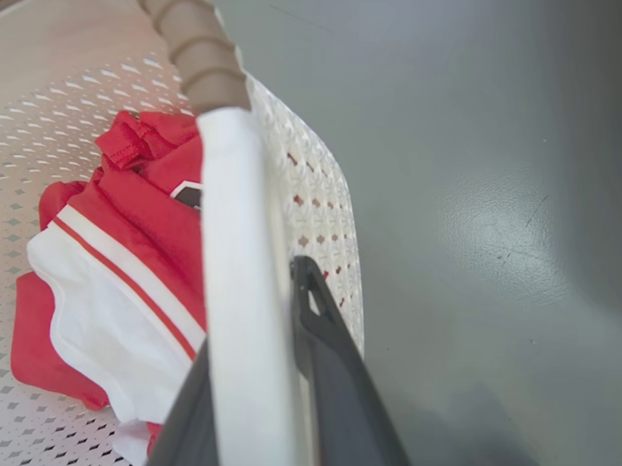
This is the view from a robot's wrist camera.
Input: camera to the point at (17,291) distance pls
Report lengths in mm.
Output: 198
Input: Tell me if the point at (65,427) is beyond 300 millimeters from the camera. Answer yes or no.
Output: no
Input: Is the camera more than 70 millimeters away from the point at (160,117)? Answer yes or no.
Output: yes
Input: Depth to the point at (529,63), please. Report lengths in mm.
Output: 342
